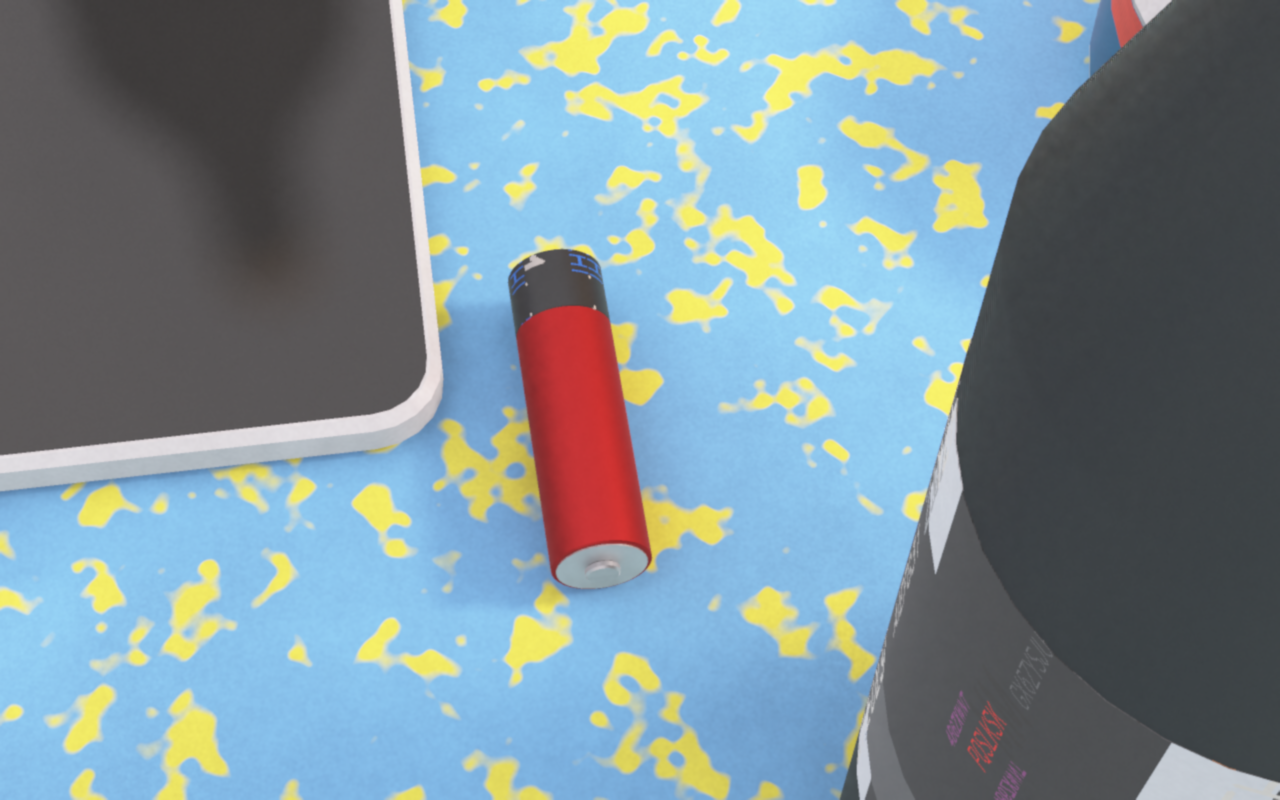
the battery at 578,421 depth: 292 mm
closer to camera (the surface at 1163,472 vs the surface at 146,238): the surface at 1163,472
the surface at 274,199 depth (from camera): 318 mm
